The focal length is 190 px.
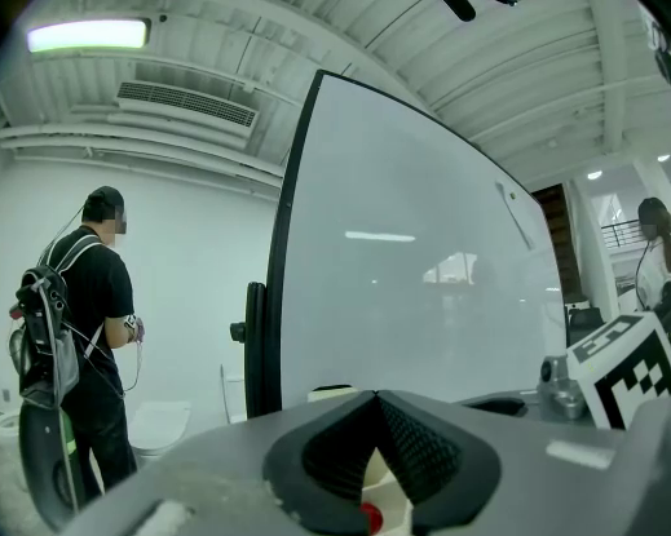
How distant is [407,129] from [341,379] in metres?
0.543

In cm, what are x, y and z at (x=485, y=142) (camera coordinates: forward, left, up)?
(133.4, -131.3, 120.9)

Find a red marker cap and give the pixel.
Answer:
[374,519]

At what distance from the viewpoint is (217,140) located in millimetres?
1475

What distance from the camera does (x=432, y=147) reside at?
0.421 m

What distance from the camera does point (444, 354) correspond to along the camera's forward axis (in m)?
0.278

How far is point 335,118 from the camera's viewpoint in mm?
346

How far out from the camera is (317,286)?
0.250 metres

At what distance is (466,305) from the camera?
32.0cm

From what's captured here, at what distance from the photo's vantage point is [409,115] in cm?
43.5

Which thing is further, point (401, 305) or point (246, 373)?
point (401, 305)

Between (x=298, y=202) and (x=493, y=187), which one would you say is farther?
(x=493, y=187)

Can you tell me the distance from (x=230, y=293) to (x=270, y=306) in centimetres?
192.1

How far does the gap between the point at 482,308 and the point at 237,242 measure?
2116 millimetres

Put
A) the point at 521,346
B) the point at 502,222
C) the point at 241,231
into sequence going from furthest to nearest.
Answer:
1. the point at 241,231
2. the point at 502,222
3. the point at 521,346

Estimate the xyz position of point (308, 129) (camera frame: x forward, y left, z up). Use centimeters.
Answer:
(31.6, 5.4, 24.5)

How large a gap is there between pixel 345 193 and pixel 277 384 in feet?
0.926

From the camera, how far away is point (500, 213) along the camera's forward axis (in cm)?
45.9
